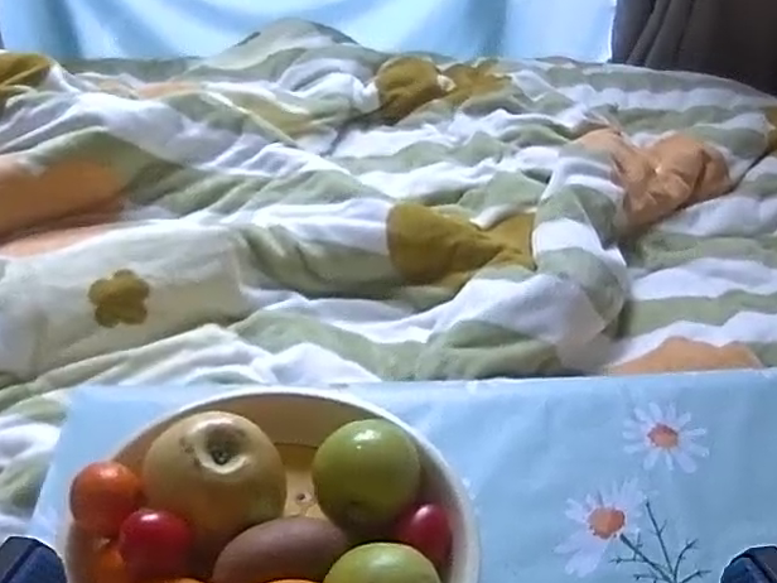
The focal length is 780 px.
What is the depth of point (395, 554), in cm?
32.0
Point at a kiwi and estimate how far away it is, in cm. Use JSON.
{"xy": [278, 549], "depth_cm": 32.6}
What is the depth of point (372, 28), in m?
1.539
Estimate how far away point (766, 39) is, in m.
1.410
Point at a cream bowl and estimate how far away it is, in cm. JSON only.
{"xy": [459, 563], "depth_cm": 34.4}
